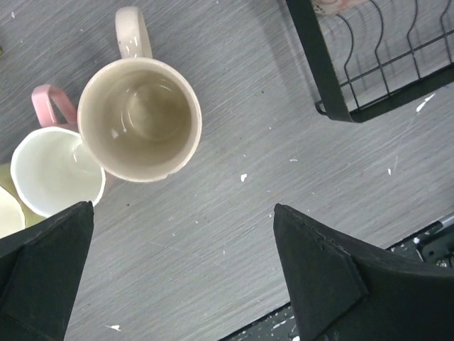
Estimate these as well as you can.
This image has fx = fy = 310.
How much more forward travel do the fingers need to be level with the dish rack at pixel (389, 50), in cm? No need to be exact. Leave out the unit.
24
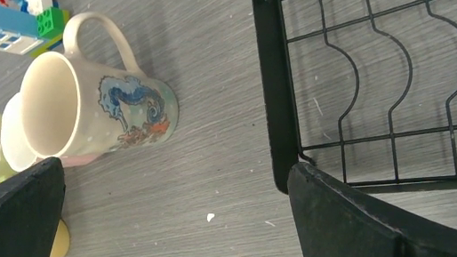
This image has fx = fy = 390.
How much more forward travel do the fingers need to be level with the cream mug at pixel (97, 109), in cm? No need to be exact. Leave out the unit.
13
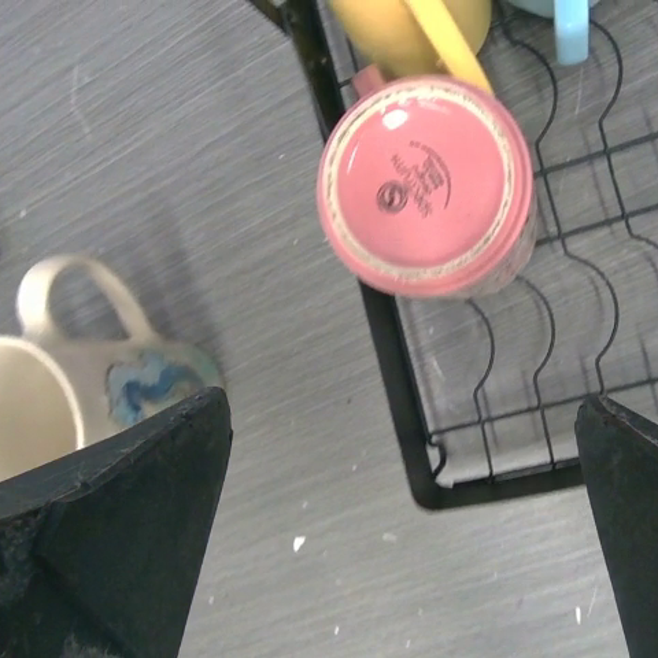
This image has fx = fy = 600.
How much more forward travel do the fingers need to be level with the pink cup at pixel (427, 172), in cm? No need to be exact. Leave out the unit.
11
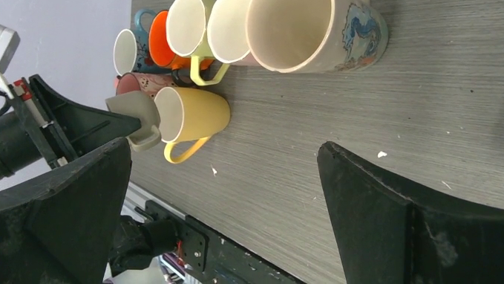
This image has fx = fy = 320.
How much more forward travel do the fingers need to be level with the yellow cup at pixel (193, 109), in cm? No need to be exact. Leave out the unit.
21
